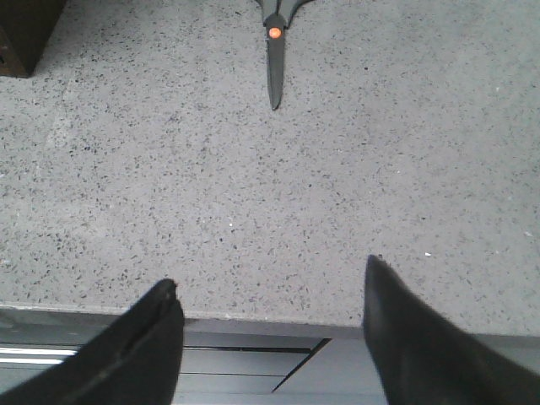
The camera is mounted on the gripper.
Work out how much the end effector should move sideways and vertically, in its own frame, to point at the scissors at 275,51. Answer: Right: 2 millimetres; up: 59 millimetres
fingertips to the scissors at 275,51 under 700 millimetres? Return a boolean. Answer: True
